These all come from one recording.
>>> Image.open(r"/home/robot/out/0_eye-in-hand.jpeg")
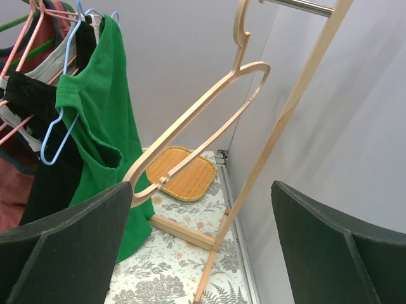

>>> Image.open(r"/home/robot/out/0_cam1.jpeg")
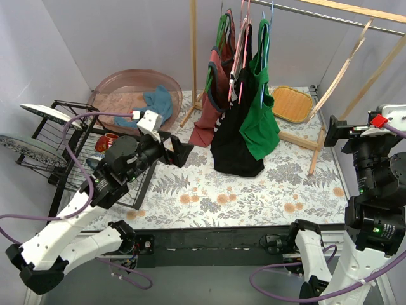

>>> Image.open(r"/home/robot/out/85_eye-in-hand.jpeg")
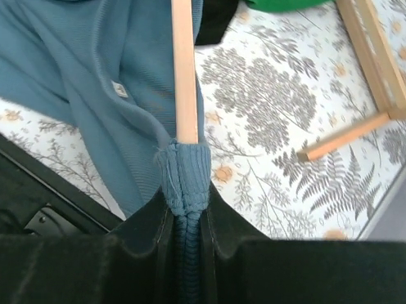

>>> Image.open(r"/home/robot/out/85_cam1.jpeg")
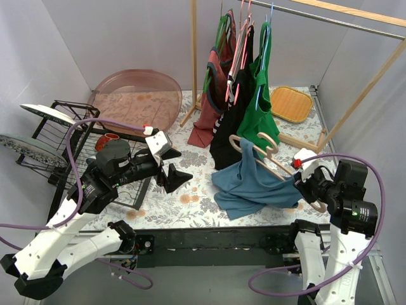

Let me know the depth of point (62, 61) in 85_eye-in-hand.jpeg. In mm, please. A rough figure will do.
I'd estimate 269 mm.
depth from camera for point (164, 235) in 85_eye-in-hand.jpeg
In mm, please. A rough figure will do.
About 79 mm.
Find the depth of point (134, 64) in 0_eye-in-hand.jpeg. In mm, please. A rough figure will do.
Estimated at 697 mm.
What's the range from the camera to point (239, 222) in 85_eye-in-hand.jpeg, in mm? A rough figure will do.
I'd say 90 mm.
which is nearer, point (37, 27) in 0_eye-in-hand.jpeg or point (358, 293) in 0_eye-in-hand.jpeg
I'd say point (358, 293) in 0_eye-in-hand.jpeg.
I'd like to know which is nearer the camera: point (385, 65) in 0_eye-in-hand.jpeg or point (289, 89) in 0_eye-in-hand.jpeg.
Point (385, 65) in 0_eye-in-hand.jpeg is the nearer one.
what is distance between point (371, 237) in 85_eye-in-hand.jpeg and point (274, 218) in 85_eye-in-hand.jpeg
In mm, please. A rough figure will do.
My estimate is 143 mm.
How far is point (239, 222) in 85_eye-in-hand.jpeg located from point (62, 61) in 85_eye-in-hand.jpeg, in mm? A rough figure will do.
The distance is about 242 mm.
